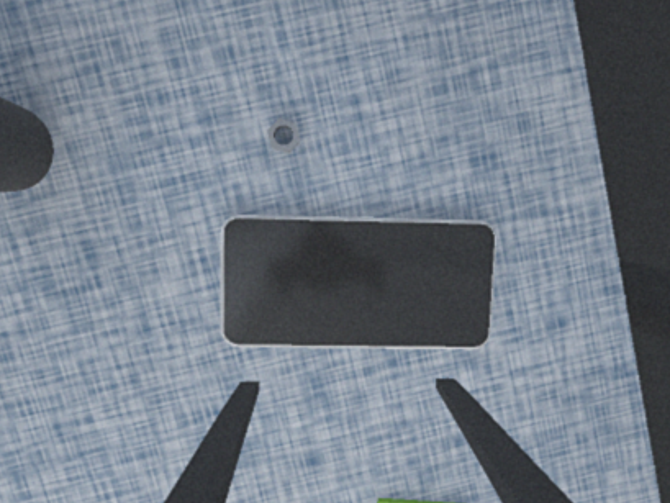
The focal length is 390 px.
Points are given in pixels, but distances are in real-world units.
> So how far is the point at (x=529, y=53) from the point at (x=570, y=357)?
About 18.3 centimetres apart.
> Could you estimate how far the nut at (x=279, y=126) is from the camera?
21.4 centimetres, roughly.
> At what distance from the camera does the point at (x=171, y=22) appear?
The depth is 21.0 centimetres.
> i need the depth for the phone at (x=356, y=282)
Around 22.5 centimetres.
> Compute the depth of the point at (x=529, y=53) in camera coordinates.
I'd say 22.2 centimetres.
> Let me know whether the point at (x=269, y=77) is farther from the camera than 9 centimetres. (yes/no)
yes
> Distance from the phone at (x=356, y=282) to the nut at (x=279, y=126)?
About 9.7 centimetres.
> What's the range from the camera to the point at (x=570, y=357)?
Roughly 24.6 centimetres from the viewpoint.
